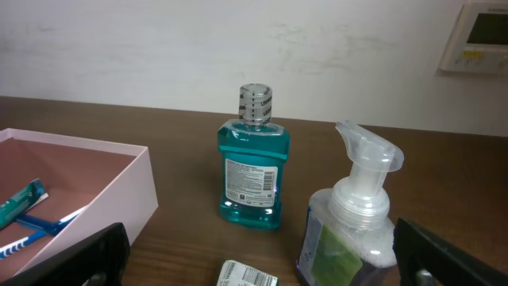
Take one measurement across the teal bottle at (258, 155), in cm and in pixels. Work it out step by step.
True span ~ 7.1 cm
Edge pixels: (219, 151), (286, 159)
Span in the image = sqrt((286 - 219)**2 + (159 - 151)**2) = 67 px
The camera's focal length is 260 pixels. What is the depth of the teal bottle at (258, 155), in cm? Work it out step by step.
Depth = focal length * true span / span in the image = 260 * 7.1 / 67 = 27.6 cm
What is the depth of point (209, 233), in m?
0.314
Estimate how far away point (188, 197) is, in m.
0.367
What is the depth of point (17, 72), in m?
0.637
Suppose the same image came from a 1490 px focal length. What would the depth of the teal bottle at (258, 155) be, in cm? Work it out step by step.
Depth = focal length * true span / span in the image = 1490 * 7.1 / 67 = 157.9 cm
